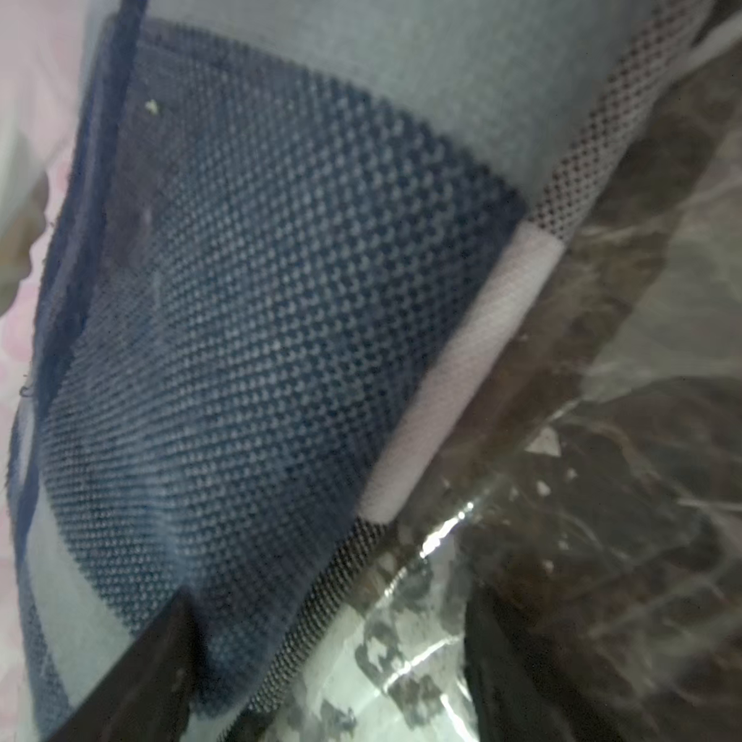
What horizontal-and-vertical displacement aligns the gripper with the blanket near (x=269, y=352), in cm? left 1.0 cm / up 6.1 cm
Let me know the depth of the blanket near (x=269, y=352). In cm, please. about 6.5 cm
